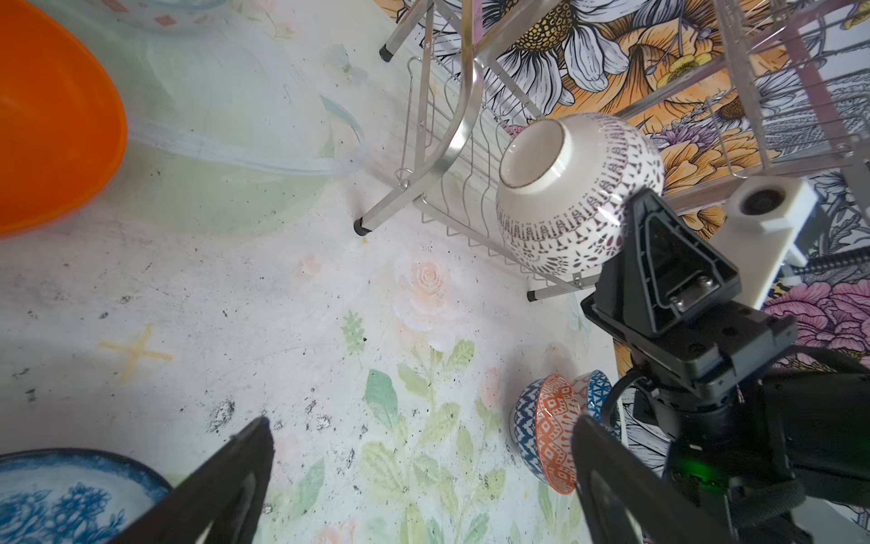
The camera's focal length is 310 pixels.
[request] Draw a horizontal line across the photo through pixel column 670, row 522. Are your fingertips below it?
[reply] no
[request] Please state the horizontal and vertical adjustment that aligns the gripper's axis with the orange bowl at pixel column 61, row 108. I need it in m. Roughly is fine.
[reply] 0.18 left, then 0.08 up
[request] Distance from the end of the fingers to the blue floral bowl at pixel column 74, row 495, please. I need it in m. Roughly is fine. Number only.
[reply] 0.18
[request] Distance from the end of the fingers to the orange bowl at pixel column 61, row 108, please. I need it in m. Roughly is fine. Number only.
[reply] 0.23
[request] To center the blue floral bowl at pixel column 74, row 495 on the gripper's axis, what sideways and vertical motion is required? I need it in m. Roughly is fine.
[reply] 0.16 left, then 0.07 down
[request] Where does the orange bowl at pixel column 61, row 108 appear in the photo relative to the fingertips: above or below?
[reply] above
